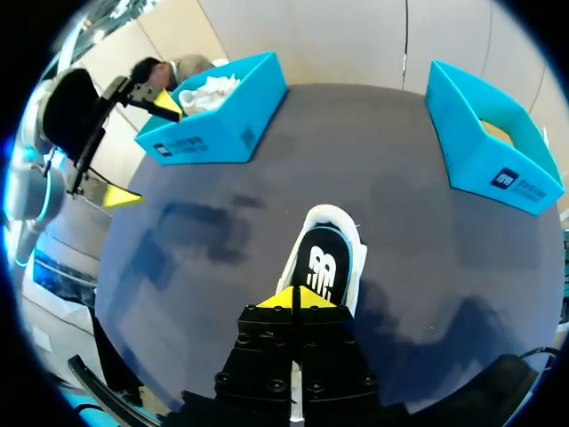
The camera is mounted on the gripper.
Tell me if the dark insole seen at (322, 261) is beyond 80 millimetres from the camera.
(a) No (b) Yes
b
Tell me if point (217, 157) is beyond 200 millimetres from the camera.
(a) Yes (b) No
a
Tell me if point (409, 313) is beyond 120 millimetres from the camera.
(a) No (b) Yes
b
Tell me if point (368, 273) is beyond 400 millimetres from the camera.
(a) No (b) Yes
a
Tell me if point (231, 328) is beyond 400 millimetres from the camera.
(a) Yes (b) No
b
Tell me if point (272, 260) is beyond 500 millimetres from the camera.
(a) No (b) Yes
a
